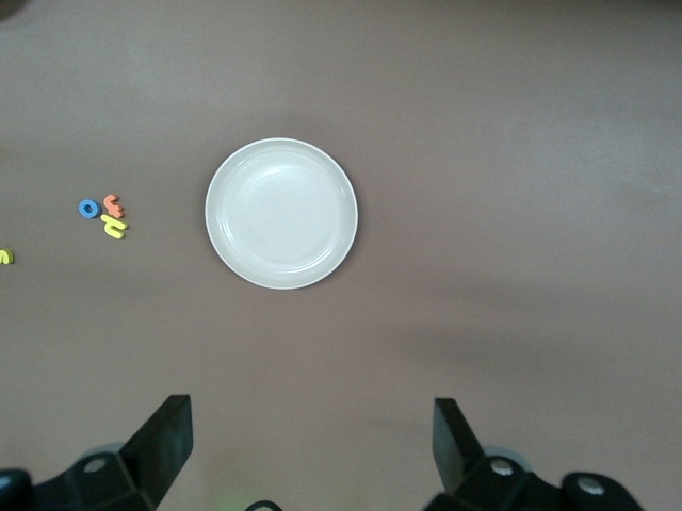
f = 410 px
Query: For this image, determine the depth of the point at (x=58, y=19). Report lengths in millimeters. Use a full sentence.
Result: From where the picture was taken, the point at (x=58, y=19) is about 512 mm away.
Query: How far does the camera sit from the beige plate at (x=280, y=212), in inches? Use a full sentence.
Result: The estimated depth of the beige plate at (x=280, y=212) from the camera is 22 in.
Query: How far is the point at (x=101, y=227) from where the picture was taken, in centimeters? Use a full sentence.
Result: The range from the camera to the point at (x=101, y=227) is 57 cm.
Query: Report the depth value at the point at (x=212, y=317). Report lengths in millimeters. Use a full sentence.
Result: Along the camera's viewing axis, the point at (x=212, y=317) is 593 mm out.
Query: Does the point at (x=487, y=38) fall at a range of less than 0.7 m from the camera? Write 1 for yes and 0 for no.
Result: 1
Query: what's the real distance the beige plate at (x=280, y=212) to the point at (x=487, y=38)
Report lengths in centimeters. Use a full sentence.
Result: The actual distance between the beige plate at (x=280, y=212) and the point at (x=487, y=38) is close to 35 cm.
